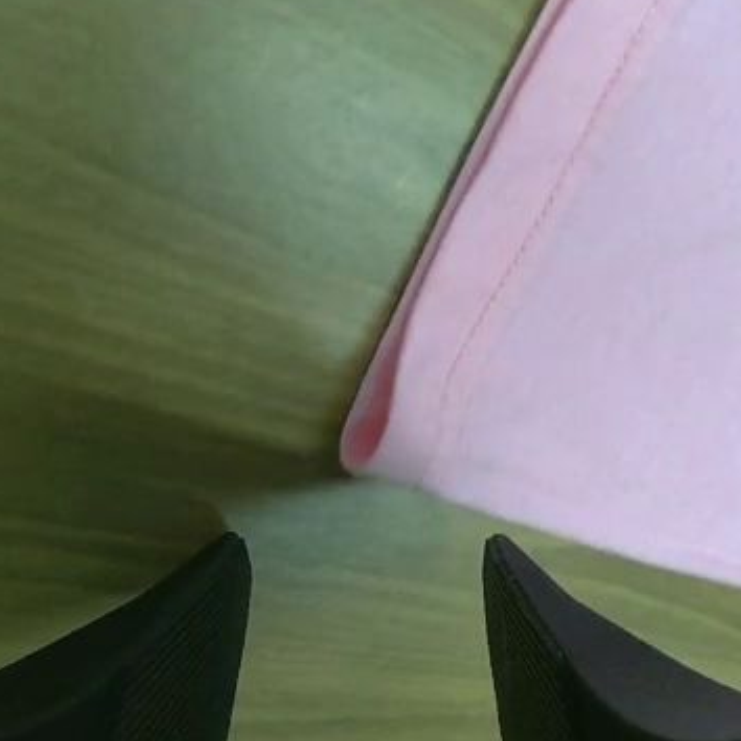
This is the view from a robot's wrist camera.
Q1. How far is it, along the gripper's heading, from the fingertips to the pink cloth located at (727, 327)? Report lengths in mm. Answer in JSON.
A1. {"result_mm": 58}

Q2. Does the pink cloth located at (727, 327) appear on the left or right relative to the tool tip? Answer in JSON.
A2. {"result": "right"}

